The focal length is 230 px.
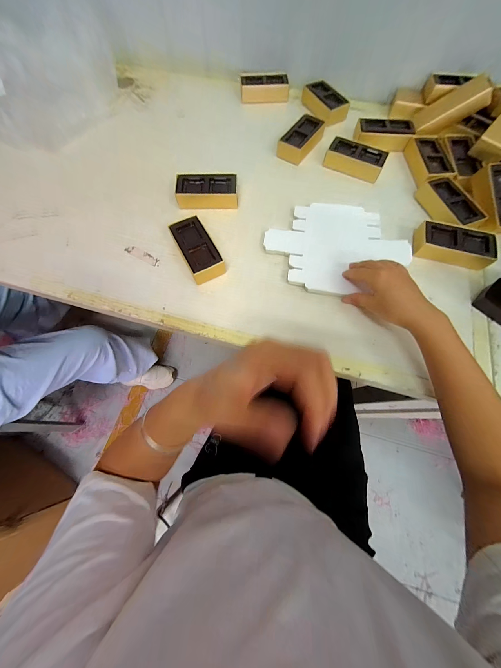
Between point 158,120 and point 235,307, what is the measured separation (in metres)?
0.517

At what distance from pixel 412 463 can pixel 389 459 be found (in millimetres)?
76

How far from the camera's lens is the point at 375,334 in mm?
352

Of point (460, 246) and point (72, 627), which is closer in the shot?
point (72, 627)

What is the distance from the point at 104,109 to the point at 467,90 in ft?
2.539

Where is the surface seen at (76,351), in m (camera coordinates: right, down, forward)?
(-0.466, 0.048, 0.612)

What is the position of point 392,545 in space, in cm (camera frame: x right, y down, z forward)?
(52.6, 78.6, 84.7)

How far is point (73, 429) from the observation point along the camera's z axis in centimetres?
97.8

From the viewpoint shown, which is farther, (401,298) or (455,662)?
(401,298)

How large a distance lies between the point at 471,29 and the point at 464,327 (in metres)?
0.712

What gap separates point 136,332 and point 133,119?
763 mm

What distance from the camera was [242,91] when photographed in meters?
0.553

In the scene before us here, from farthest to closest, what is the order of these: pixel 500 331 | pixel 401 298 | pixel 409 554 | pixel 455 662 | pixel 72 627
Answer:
pixel 409 554, pixel 500 331, pixel 401 298, pixel 455 662, pixel 72 627

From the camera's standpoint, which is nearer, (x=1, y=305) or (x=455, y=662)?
(x=455, y=662)

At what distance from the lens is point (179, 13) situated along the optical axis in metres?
0.517

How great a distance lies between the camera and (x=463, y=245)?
1.256 ft

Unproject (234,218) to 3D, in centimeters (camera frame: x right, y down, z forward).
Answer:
(-3.1, -21.9, 43.4)

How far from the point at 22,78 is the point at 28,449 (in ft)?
3.832

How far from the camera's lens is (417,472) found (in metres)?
0.879

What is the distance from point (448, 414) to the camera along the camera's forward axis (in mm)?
277

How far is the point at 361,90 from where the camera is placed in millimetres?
563

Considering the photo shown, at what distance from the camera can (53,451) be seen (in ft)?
3.192

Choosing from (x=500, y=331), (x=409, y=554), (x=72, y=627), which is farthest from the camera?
(x=409, y=554)
